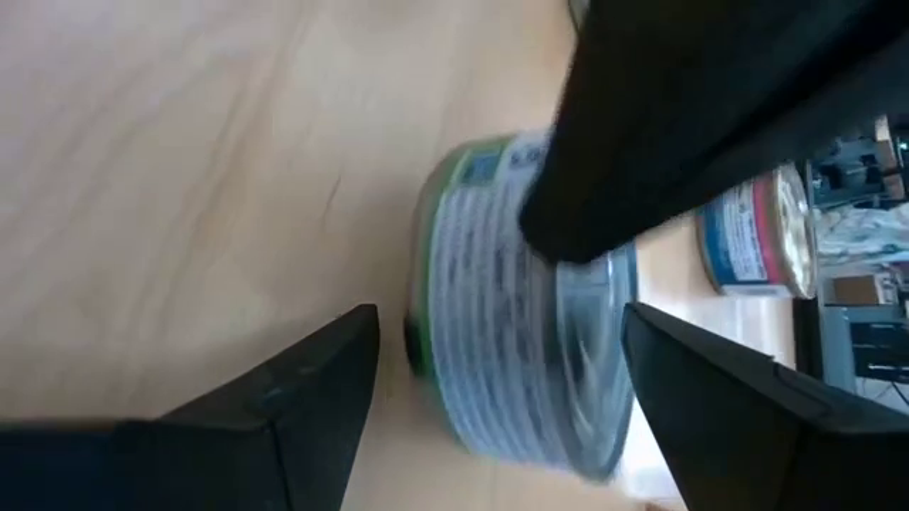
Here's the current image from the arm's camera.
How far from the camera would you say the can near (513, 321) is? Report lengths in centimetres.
approx. 9.2 cm

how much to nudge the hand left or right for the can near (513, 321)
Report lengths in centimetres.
0.2 cm right

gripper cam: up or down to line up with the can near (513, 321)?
up

